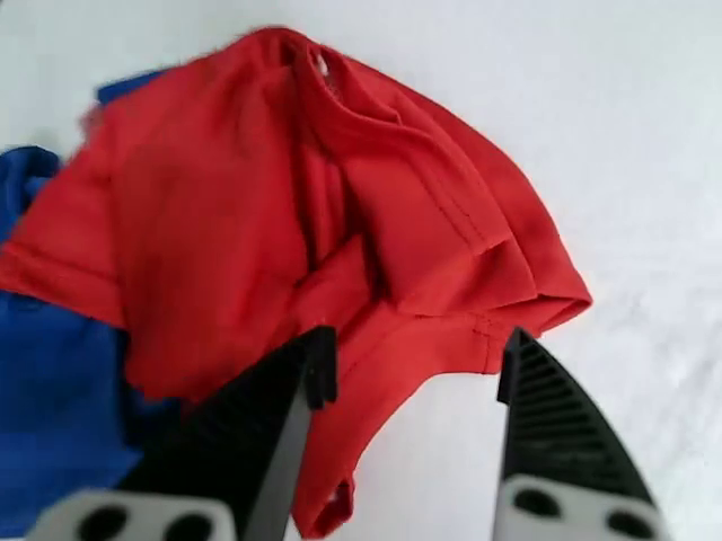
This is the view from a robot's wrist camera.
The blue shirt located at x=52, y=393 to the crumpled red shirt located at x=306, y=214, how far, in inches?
About 4.9 in.
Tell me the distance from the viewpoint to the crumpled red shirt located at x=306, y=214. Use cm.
Somewhere near 19.5 cm.
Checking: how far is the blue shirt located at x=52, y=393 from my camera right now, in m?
Close to 0.203 m.
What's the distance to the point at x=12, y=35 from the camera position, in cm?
The depth is 27.6 cm.
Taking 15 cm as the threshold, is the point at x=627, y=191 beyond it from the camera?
Yes
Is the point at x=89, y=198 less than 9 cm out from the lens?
No
